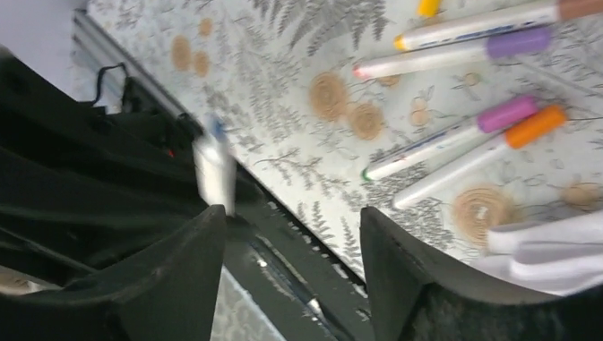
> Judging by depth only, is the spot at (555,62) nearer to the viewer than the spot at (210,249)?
No
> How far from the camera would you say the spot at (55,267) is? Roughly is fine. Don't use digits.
One hundred seventy-four millimetres
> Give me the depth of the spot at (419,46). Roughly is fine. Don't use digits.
Two hundred fifty-two millimetres
